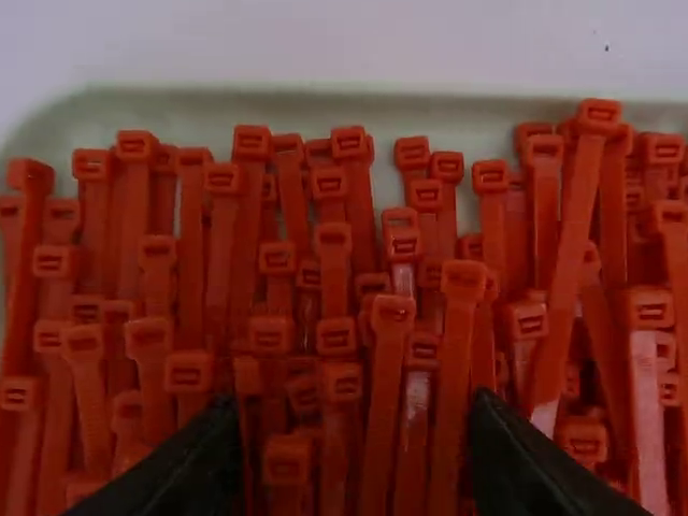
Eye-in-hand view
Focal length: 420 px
Query: From where this photo was taken, how far away is point (x=301, y=205)? No need to be exact.
Result: 110 millimetres.
Query: What distance separates point (x=111, y=111) from the camera? No need to be exact.
Result: 114 millimetres.
Query: Give me the range from the camera to point (x=247, y=184). No need to be exact.
Result: 108 millimetres.
Query: At what distance from the camera does point (x=420, y=241) appear? No need to be exact.
Result: 101 millimetres.
Query: How far apart are point (x=247, y=385) and point (x=301, y=205) in real space, point to point? No need to be exact.
Result: 46 millimetres.
Query: How far away does point (x=104, y=54) sit from the point where this was shot? No need to be exact.
Result: 122 millimetres.
Query: Estimate depth: point (x=247, y=385). No need to be exact.
Result: 93 millimetres.
Query: Between point (x=104, y=54) and point (x=420, y=241), what's the distance? No need to be exact.
Result: 108 millimetres.
